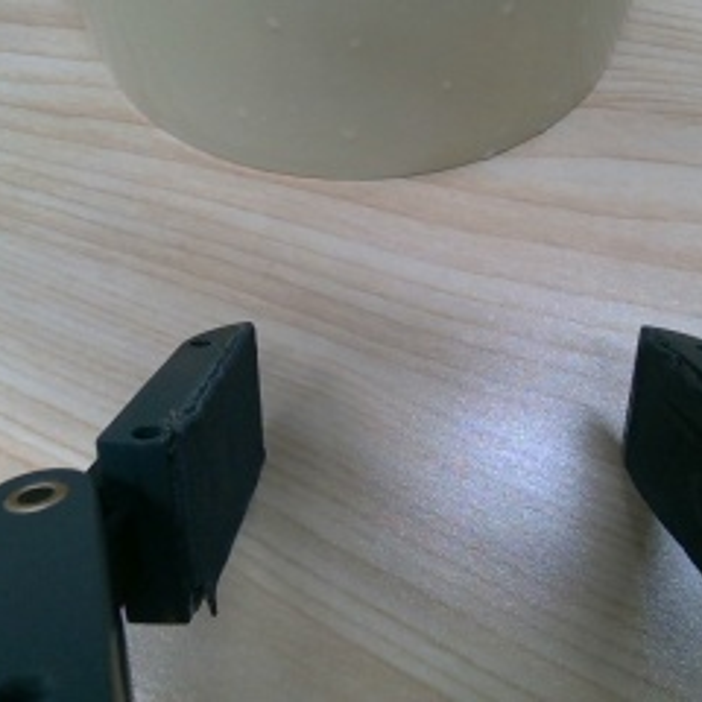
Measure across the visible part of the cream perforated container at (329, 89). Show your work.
Real size ~ 10.6 cm
Opposite edges: (124, 89), (592, 89)
Size in pixels = 592 - 124 = 468 px
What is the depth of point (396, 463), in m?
0.11
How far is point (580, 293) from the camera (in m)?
0.12
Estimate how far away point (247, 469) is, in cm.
9.2
